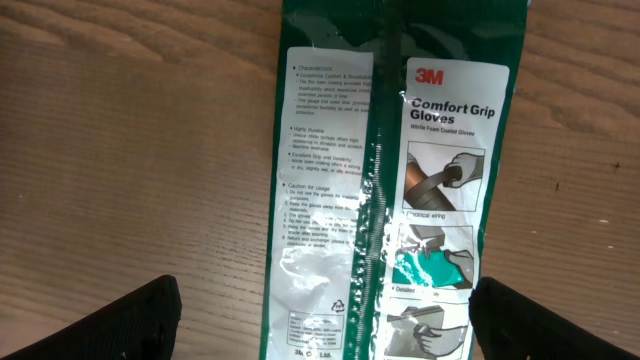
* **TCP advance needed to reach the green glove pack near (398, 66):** 11.9 centimetres.
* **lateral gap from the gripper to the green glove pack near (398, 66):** 4.3 centimetres to the right.
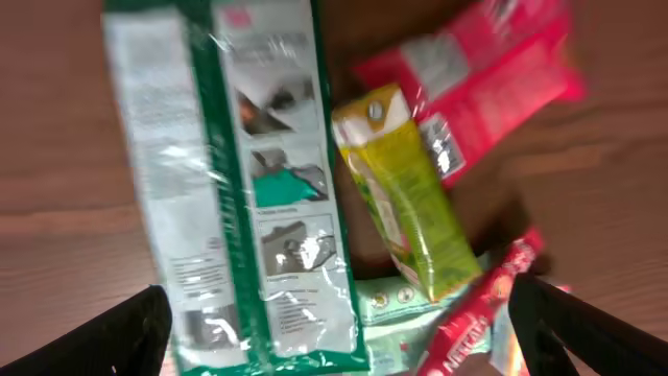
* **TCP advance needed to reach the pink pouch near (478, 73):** 16.6 centimetres.
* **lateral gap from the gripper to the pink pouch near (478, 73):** 9.8 centimetres to the right.
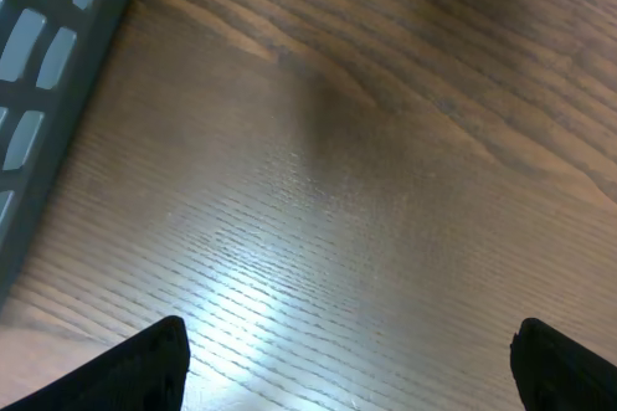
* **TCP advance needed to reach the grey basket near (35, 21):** 8.3 centimetres.
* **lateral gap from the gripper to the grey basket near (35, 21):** 11.0 centimetres to the left.
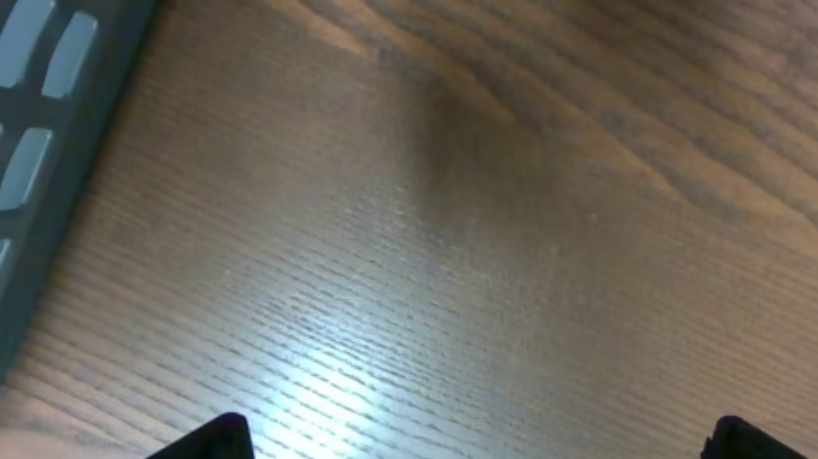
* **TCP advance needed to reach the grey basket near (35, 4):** 8.1 centimetres.
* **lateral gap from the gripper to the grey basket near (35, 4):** 11.0 centimetres to the left.
